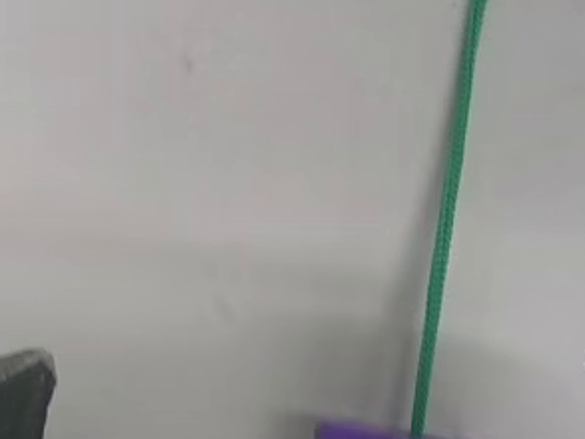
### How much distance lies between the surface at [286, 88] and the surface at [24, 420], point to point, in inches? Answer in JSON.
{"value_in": 3.0}

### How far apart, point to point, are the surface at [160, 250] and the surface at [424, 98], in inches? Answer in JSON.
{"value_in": 2.1}

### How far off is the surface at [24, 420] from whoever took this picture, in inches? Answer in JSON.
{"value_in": 3.5}

